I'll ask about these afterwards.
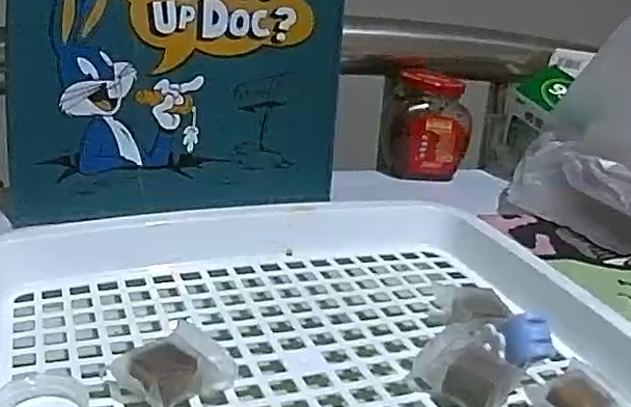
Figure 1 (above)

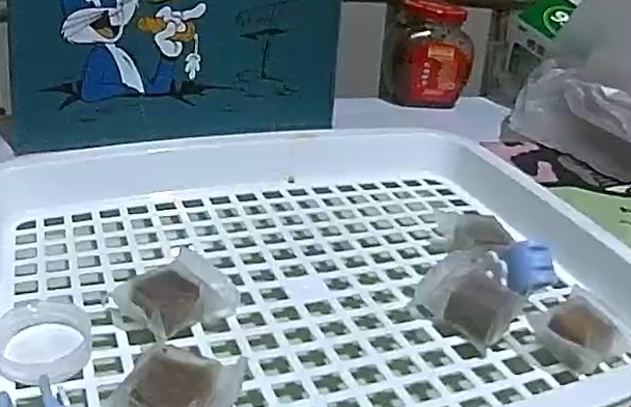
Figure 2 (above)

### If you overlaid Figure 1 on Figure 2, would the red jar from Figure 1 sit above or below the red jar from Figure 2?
below

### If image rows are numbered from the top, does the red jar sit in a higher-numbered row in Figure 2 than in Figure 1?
no

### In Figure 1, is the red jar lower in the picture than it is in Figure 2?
yes

